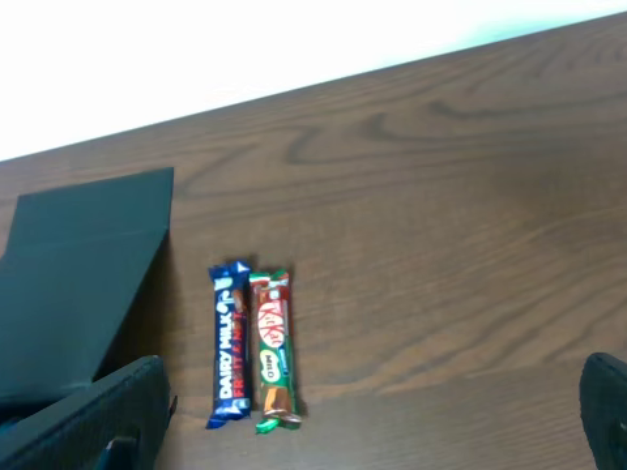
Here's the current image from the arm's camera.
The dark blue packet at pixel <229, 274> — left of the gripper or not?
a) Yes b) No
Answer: a
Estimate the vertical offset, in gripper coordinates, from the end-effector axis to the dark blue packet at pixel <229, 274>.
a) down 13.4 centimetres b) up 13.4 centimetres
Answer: a
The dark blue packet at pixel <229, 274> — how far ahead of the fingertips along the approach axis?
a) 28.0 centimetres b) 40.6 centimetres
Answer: a
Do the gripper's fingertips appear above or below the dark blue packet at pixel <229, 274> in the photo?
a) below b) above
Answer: a
